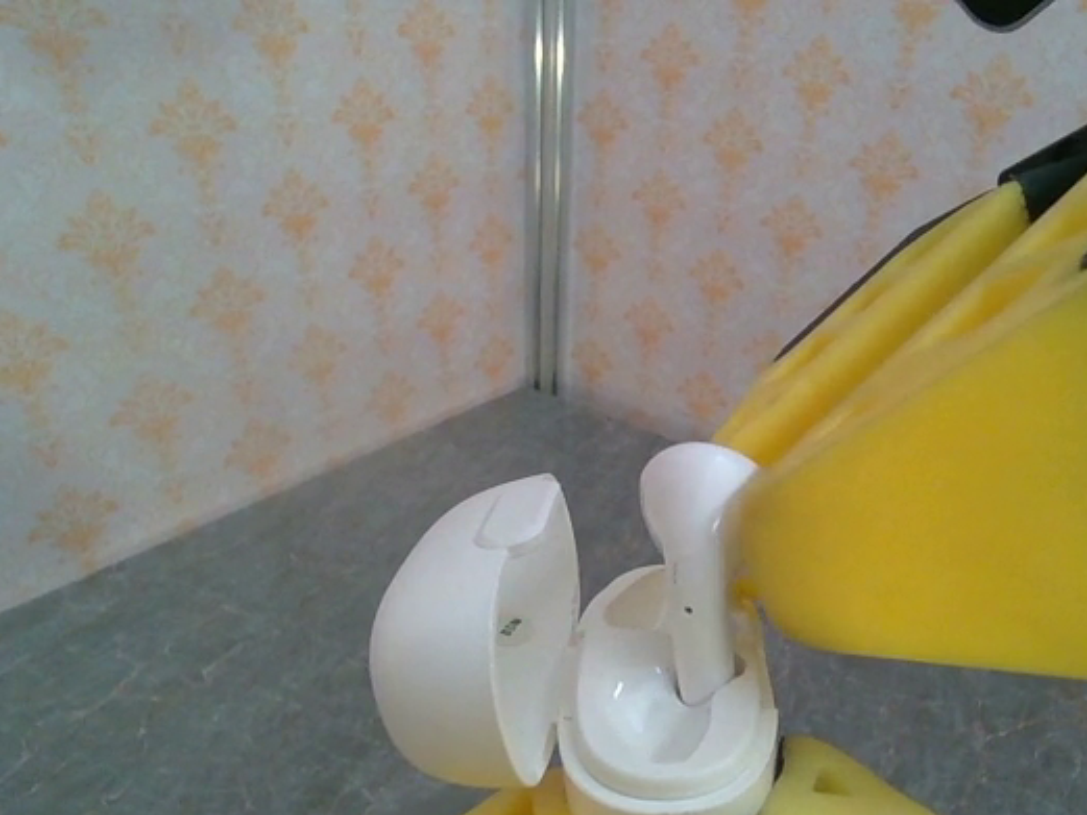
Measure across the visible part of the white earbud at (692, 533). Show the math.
Actual span ≈ 2.3 cm
Opposite edges: (677, 681), (702, 443)
Apparent span = √((702 − 677)² + (681 − 443)²) = 239 px
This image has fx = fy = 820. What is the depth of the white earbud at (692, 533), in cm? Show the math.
Depth = focal length × actual span ÷ apparent span = 820 × 2.3 ÷ 239 = 7.9 cm
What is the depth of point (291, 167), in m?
0.621
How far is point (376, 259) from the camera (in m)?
0.717
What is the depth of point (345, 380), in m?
0.732
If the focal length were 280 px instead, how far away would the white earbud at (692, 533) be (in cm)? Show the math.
Depth = focal length × actual span ÷ apparent span = 280 × 2.3 ÷ 239 = 2.7 cm
